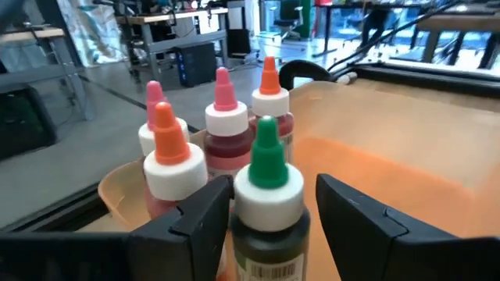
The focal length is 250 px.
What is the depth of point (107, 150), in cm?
195.0
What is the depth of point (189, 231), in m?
0.061
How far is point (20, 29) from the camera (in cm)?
190.4
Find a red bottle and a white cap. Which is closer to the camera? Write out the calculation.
Red bottle: at (230, 133), depth ≈ 15.6 cm
White cap: at (268, 208), depth ≈ 8.3 cm
Depths: 8.3 < 15.6
Closer: white cap
